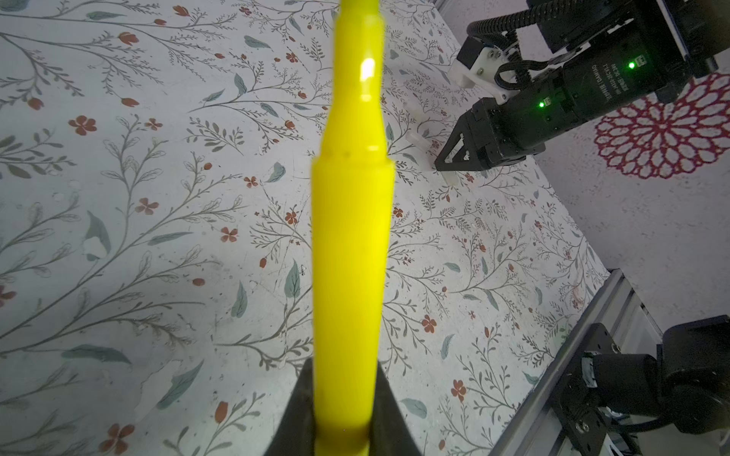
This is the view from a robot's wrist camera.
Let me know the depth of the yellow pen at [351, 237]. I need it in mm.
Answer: 50 mm
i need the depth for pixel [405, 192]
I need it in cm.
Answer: 33.5 cm
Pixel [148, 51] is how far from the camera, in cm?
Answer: 25.1 cm
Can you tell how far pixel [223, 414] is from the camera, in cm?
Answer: 17.2 cm
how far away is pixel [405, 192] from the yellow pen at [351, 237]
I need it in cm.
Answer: 29.9 cm
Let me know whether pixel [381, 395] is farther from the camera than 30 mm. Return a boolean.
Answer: true
